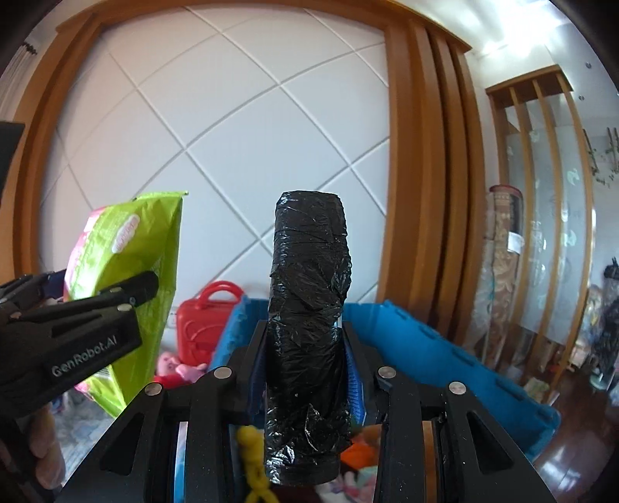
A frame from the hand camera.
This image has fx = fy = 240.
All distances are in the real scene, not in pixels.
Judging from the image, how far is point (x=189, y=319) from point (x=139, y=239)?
56.0 centimeters
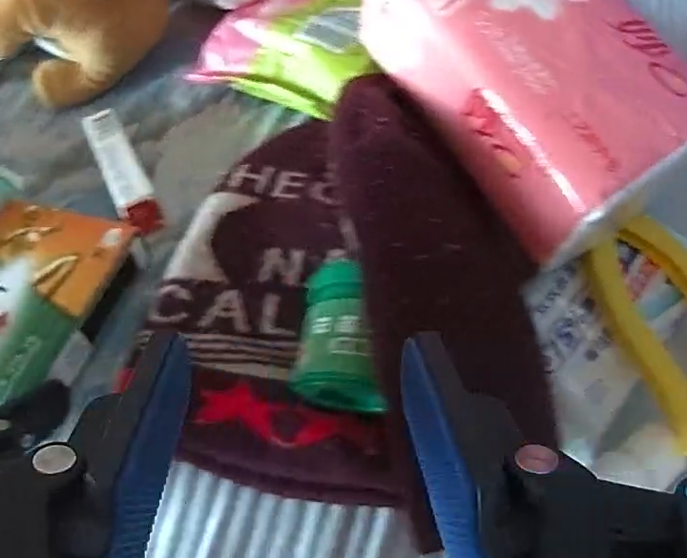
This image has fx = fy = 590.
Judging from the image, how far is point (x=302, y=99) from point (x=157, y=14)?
9.9 centimeters
